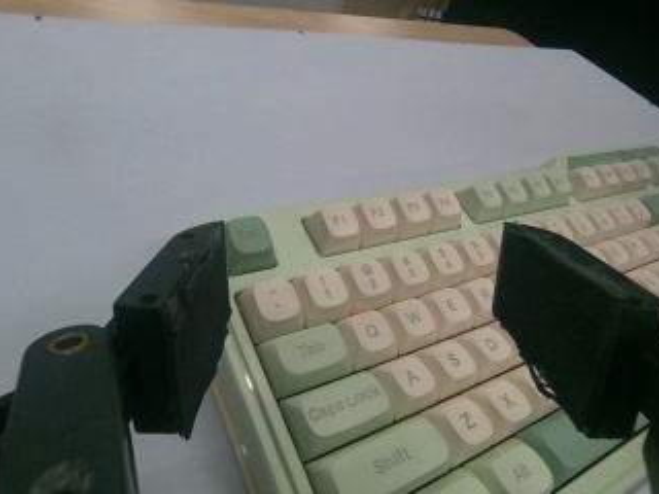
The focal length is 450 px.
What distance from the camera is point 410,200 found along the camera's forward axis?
0.639ft

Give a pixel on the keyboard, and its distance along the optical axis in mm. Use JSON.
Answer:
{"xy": [417, 340], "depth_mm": 156}

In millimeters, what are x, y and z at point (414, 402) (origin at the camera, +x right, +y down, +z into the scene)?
(26, 48, 139)

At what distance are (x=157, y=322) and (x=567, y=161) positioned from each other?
0.937ft

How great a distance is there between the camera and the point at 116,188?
0.207m

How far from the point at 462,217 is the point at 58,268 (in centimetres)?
17.6

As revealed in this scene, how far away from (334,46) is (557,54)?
12.88 inches

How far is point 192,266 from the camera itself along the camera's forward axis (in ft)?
0.272

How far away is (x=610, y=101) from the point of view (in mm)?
482

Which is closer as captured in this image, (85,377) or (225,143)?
(85,377)

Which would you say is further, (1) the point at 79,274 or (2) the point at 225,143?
(2) the point at 225,143

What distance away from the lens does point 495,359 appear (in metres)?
0.158

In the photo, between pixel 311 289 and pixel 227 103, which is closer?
pixel 311 289

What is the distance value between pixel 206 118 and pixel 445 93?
216 mm

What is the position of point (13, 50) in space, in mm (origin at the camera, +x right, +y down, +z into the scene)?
(-188, -117, 259)

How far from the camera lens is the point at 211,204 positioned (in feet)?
0.713

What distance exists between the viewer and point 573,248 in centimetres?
9.1

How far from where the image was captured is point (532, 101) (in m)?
0.423
